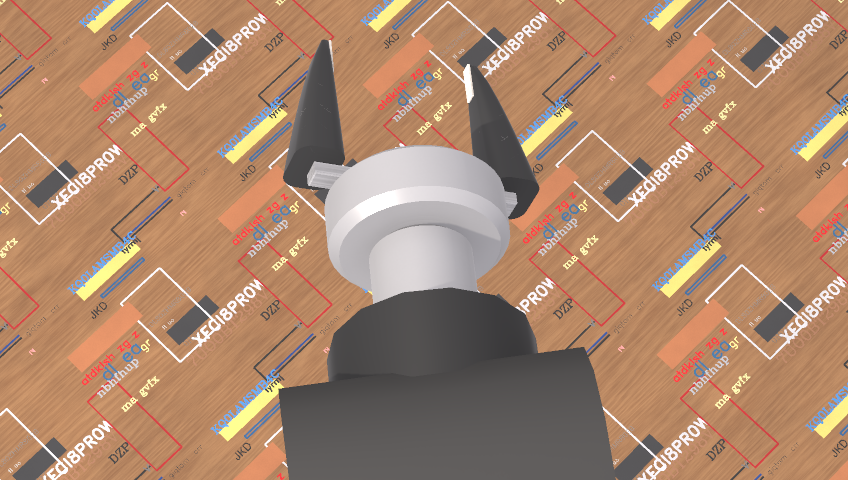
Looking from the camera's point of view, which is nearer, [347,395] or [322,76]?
[347,395]

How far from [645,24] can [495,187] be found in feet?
3.741

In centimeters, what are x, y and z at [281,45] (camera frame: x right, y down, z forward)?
(-11.5, -15.7, 213.9)

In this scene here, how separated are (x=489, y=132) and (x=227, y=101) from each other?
1.069m

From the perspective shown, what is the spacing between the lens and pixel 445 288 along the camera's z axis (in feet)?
3.189

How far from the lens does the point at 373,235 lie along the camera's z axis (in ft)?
3.348

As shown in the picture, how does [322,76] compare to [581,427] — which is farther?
[322,76]

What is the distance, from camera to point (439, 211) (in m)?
1.012

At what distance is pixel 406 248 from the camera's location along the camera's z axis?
1008 millimetres

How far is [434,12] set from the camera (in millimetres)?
2149

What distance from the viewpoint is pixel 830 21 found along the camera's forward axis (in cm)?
214.7

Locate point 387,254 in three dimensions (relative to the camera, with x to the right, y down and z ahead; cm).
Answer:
(-1.4, 0.6, 101.2)

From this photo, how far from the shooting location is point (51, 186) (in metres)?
2.097

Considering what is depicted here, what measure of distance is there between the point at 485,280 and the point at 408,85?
177 millimetres

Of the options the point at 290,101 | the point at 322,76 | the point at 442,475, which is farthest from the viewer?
the point at 290,101

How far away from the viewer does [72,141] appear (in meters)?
2.110

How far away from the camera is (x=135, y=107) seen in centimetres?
212.0

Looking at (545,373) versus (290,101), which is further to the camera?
(290,101)

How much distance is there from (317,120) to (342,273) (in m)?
0.061

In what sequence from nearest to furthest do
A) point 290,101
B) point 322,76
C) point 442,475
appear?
point 442,475 < point 322,76 < point 290,101

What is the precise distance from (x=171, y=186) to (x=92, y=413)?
7.68 inches

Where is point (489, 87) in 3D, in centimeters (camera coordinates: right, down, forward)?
(2.7, -6.3, 109.1)

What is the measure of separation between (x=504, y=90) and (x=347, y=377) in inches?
46.11
